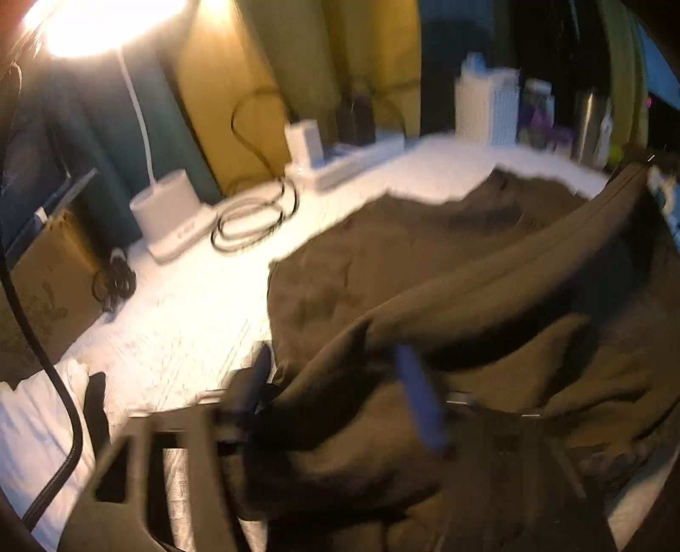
Estimate the camera's range to the shirt at column 425, row 263.
=> Approx. 20.8 centimetres
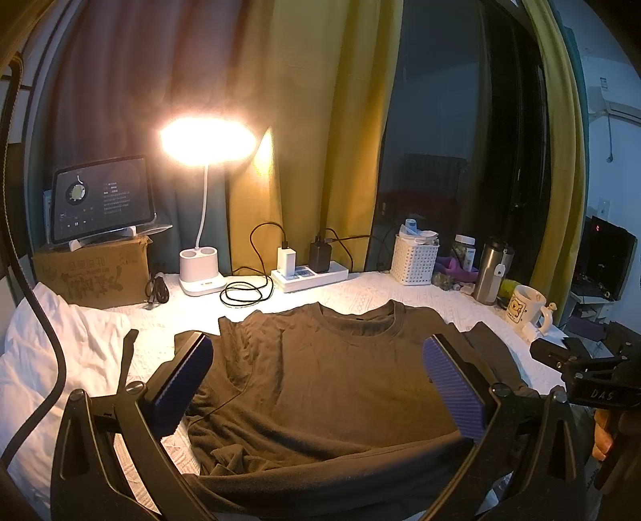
Estimate the camera's range to the brown T-shirt at column 329, row 372.
=> Approx. 33.2 centimetres
